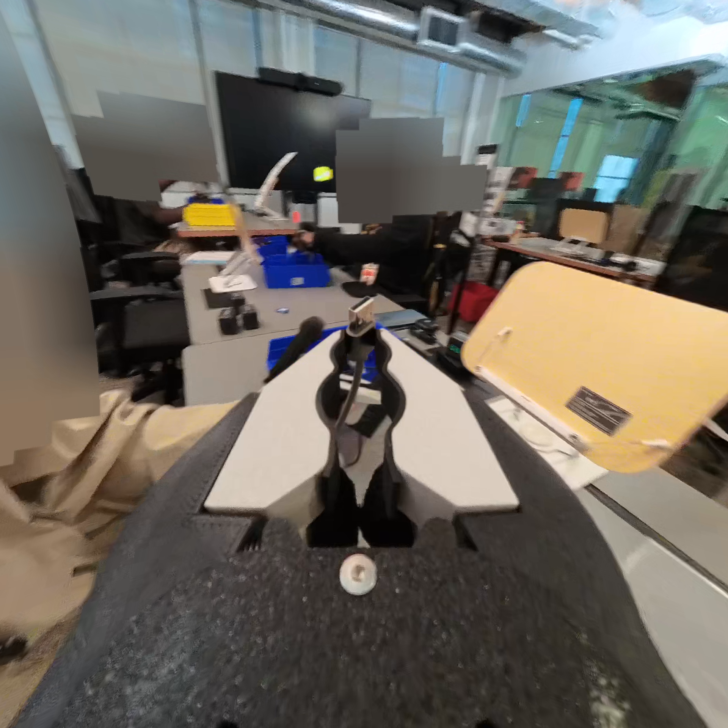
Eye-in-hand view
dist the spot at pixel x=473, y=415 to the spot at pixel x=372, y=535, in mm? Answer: 400 millimetres
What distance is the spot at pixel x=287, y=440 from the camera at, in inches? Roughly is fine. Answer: 3 inches
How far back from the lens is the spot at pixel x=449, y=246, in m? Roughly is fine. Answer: 1.55 metres
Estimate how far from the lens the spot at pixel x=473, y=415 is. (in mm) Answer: 86 millimetres
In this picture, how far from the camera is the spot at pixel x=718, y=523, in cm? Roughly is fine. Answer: 47 centimetres
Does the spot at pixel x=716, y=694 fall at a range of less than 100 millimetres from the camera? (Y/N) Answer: N
